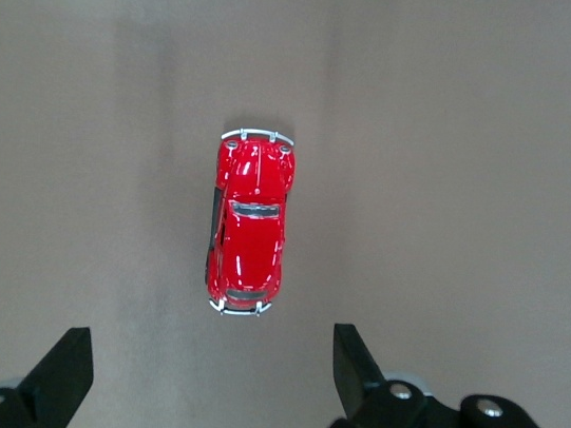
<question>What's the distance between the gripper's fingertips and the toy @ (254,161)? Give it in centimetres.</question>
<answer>9.9</answer>
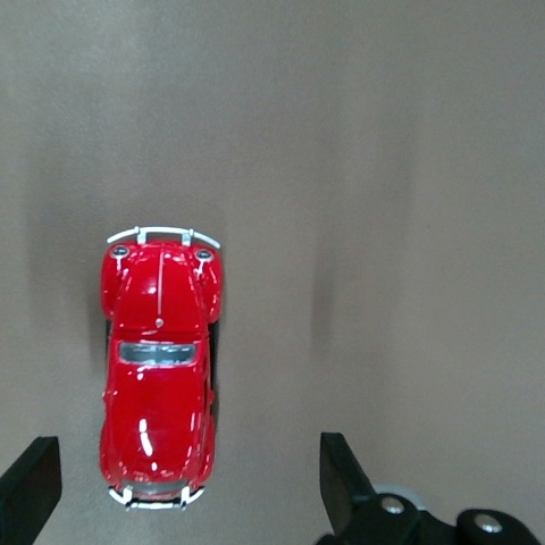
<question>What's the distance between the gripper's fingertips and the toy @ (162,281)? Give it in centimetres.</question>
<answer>6.2</answer>
